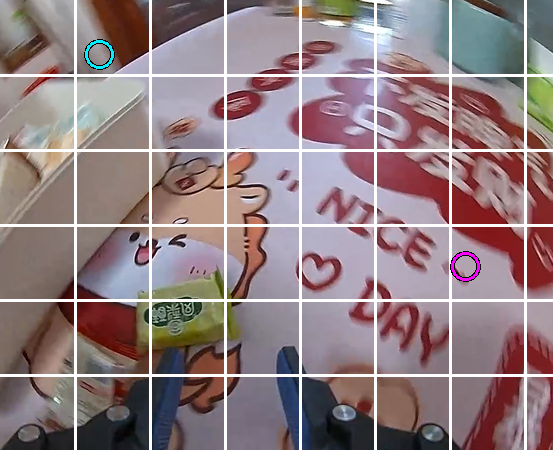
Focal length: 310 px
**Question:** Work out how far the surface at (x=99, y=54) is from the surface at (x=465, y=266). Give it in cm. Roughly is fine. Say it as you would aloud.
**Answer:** one hundred forty-nine centimetres

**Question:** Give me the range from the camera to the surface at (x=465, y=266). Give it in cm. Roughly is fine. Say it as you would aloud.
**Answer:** twenty centimetres

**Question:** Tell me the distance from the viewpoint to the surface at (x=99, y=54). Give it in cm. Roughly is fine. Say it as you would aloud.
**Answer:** one hundred six centimetres

